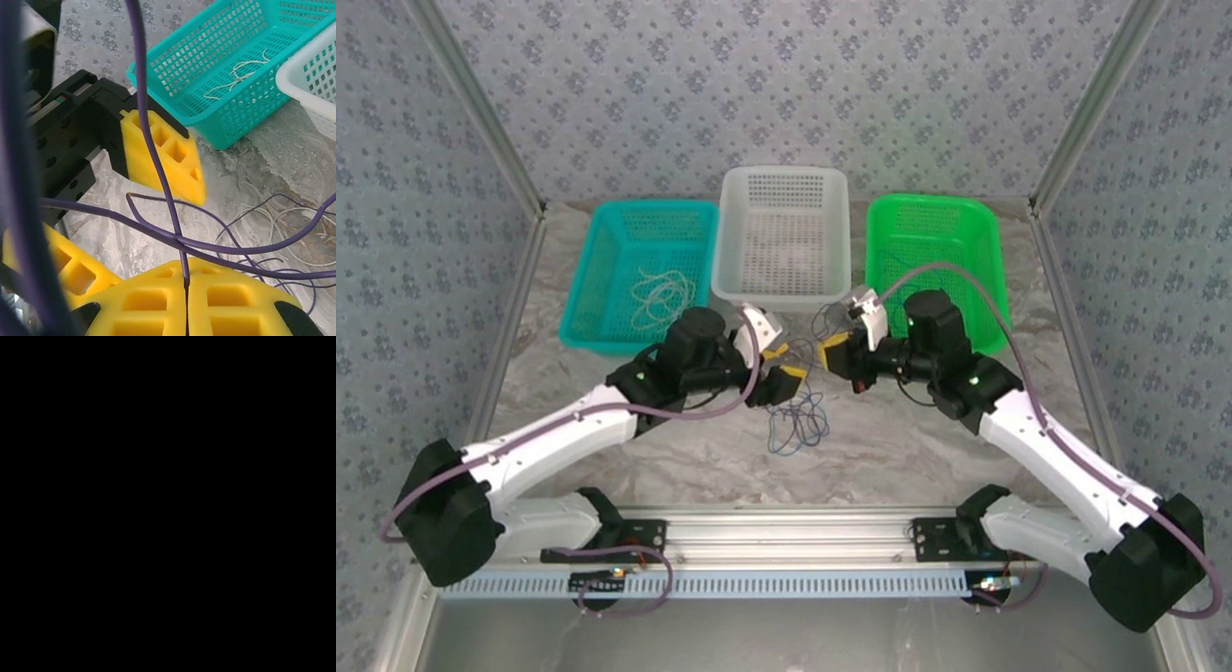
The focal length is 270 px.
Q: Is it the case that the point at column 162, row 134 lies farther from the camera than the point at column 267, row 54?
a) No b) Yes
A: a
Q: Which sits closer to the camera, the point at column 36, row 124 or the point at column 27, row 268, in this frame?
a) the point at column 36, row 124 b) the point at column 27, row 268
A: b
Q: Estimate the camera's range to the point at column 125, row 20.
a) 65.9 cm b) 109.3 cm c) 39.8 cm
A: a
Q: How far from the camera would you say the point at column 76, row 42 is?
a) 40.5 cm b) 63.6 cm
A: b
Q: Depth reading at the point at column 66, row 70?
a) 65.8 cm b) 31.0 cm c) 14.6 cm
A: a
